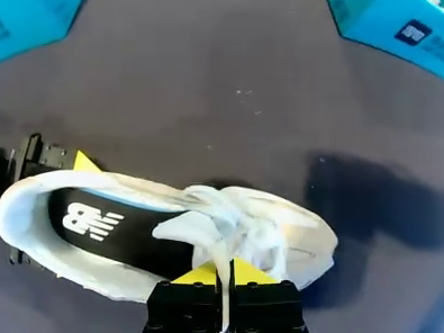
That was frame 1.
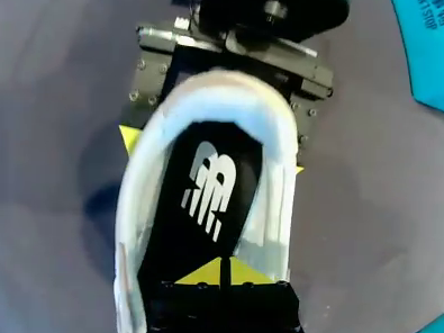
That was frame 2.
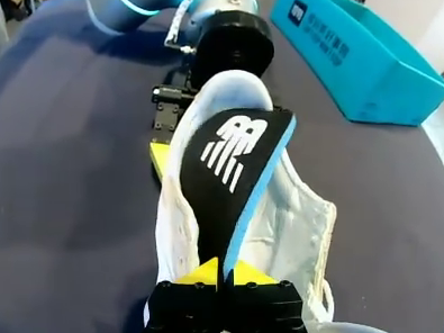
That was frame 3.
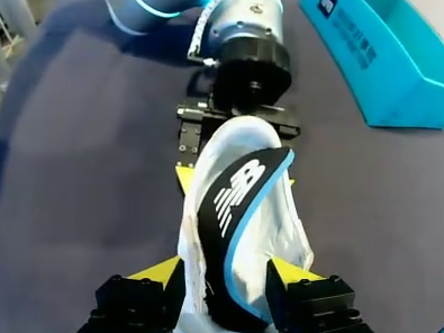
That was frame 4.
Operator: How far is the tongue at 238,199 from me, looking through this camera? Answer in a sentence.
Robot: It's 137 millimeters away.
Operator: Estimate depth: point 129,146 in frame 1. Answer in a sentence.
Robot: Point 129,146 in frame 1 sits about 238 millimeters away.
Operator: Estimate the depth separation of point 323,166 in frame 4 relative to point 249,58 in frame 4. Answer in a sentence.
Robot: My estimate is 118 millimeters.
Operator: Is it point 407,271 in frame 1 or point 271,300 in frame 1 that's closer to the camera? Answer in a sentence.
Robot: The nearer one is point 271,300 in frame 1.
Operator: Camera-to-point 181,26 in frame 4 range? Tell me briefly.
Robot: Maybe 375 millimeters.
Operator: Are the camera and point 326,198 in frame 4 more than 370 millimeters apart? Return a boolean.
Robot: False
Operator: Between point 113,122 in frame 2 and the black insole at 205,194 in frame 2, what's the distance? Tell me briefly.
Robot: ~98 millimeters
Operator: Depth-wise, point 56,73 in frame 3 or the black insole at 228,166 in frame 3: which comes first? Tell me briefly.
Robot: The black insole at 228,166 in frame 3, I think.
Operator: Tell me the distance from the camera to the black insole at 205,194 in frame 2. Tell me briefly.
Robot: About 147 millimeters.
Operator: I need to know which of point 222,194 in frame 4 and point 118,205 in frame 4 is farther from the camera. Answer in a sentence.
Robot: Point 118,205 in frame 4 is more distant.
